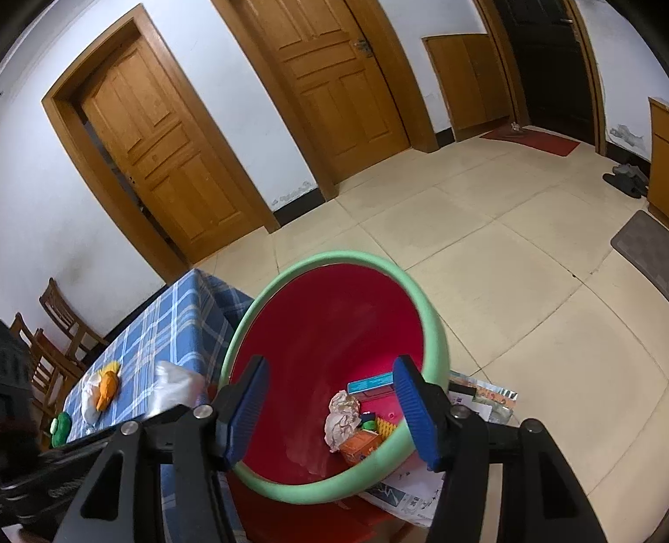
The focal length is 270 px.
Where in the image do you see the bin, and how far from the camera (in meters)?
(329, 329), 0.360 meters

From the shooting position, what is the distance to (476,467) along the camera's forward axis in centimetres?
4.8

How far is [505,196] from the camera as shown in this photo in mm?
1102

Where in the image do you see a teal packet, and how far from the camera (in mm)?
(370, 383), 390 mm

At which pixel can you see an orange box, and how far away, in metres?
[359, 446], 0.301 metres

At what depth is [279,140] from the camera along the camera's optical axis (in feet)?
4.94

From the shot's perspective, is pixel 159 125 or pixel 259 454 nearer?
pixel 259 454

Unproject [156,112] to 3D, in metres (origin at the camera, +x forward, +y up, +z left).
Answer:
(1.315, 1.148, 1.222)

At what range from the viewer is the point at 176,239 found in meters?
1.93

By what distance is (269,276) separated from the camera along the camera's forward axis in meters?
1.42

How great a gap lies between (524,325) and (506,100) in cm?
215.6

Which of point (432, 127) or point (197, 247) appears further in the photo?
point (197, 247)

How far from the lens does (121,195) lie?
1.43m

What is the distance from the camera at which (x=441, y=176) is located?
58.04 inches

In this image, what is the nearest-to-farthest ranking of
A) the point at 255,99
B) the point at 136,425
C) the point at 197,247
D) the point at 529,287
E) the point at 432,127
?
the point at 136,425, the point at 529,287, the point at 255,99, the point at 432,127, the point at 197,247

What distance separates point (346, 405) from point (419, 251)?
0.82 meters

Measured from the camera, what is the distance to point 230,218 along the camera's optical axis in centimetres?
190.3

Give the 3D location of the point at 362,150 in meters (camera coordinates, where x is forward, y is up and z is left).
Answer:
(1.912, 0.935, -0.214)

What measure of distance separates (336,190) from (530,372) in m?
1.67

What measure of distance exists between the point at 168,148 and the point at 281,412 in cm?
195.0
